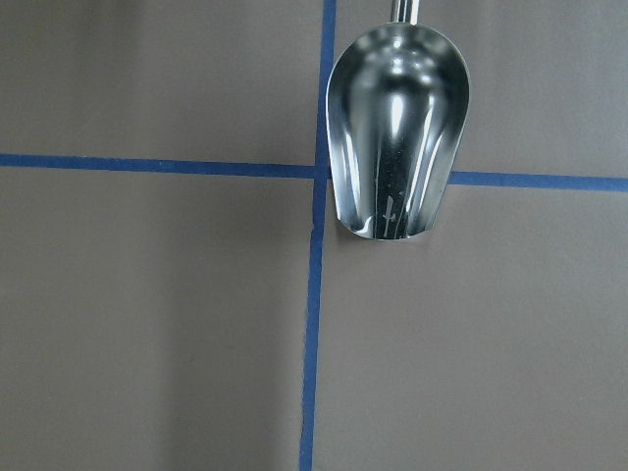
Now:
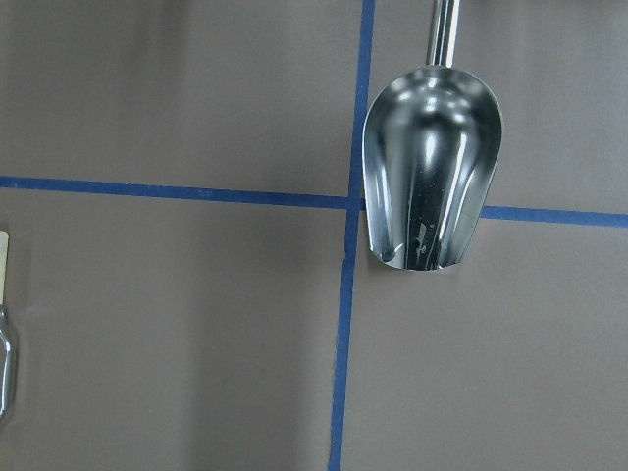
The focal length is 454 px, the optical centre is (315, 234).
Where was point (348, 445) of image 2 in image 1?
[321, 420]
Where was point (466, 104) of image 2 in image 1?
[433, 64]
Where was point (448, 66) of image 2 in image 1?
[413, 23]
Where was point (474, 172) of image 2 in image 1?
[442, 135]
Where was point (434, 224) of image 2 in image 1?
[403, 191]
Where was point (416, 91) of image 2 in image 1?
[381, 52]
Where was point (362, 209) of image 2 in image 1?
[329, 177]
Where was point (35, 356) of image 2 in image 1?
out of view
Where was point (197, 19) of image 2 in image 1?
out of view
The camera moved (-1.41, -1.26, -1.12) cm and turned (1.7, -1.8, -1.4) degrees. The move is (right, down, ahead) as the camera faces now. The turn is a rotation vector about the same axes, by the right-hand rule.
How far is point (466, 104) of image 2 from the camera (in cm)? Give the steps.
In image 1: (433, 64)
Lens distortion: small
Corrected for the turn = (433, 64) rotated by (-1.7, 1.8, 1.4) degrees = (451, 81)
Shift in y = 81 − 104 = -23 px
Pixels from centre = 81 − 234 = -153 px
Depth = (focal length × move down − pixels from centre × move ahead) ÷ shift = (454 × (-1.26) − (-153) × (-1.12)) ÷ (-23) = (-572.04 − 171.36) ÷ (-23) = -743.4 ÷ (-23) = 32.3 cm
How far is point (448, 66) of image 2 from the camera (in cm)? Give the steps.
In image 1: (413, 23)
Lens distortion: small
Corrected for the turn = (413, 23) rotated by (-1.7, 1.8, 1.4) degrees = (432, 40)
Shift in y = 40 − 66 = -26 px
Pixels from centre = 40 − 234 = -194 px
Depth = (focal length × move down − pixels from centre × move ahead) ÷ shift = (454 × (-1.26) − (-194) × (-1.12)) ÷ (-26) = (-572.04 − 217.28) ÷ (-26) = -789.32 ÷ (-26) = 30.4 cm
